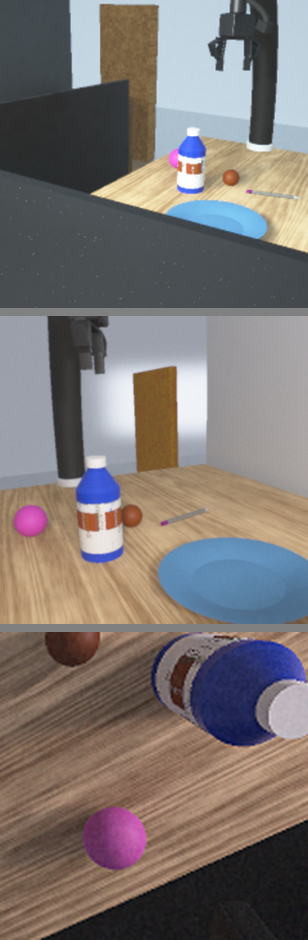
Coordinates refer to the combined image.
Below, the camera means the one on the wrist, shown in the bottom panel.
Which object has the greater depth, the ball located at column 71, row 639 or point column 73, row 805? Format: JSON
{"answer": "point column 73, row 805"}
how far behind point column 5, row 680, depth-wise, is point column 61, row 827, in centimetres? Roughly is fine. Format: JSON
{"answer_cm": 7}
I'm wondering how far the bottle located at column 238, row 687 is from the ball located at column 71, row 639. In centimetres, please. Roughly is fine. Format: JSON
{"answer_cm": 12}
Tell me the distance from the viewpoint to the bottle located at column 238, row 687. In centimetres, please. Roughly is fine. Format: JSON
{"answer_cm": 28}
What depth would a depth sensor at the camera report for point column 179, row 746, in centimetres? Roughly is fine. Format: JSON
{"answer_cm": 42}
